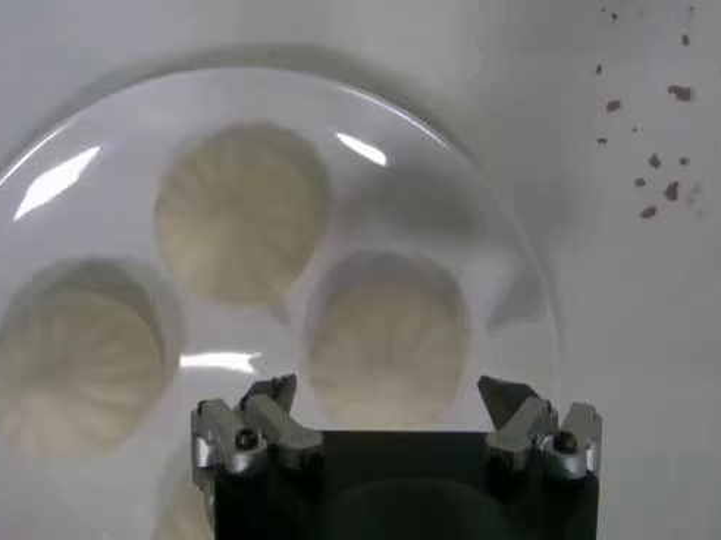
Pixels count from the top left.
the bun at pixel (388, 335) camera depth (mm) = 265
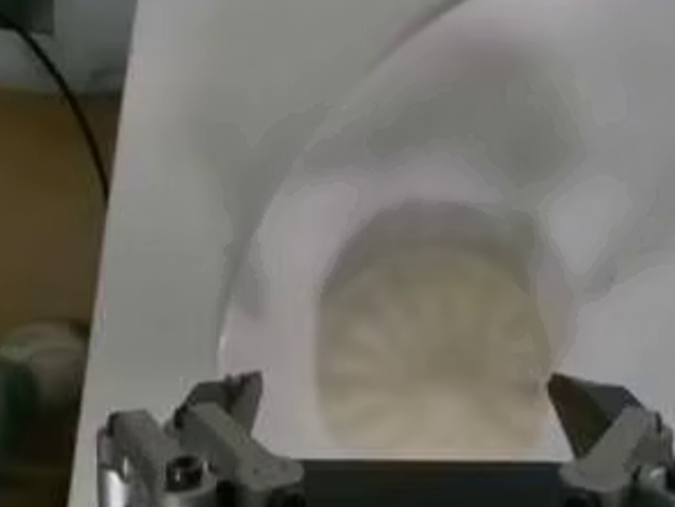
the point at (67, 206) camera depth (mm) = 1076
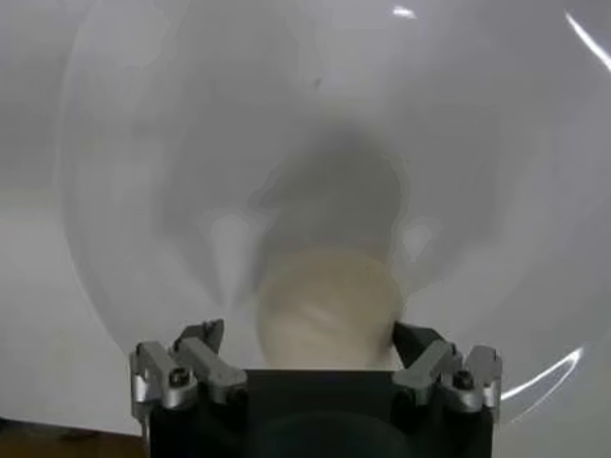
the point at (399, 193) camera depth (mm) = 248
